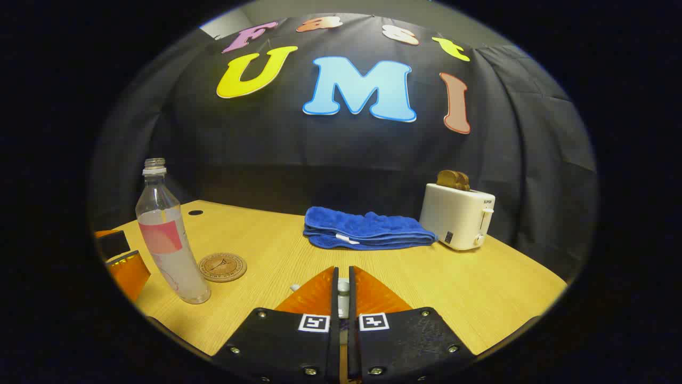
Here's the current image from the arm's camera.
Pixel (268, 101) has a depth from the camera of forty-nine centimetres.
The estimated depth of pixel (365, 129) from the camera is fifty-two centimetres.
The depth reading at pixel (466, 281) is twenty-one centimetres.
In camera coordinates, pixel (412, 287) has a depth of twenty-two centimetres.
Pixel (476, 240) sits thirty-one centimetres from the camera.
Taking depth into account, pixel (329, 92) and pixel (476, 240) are sixty-eight centimetres apart.
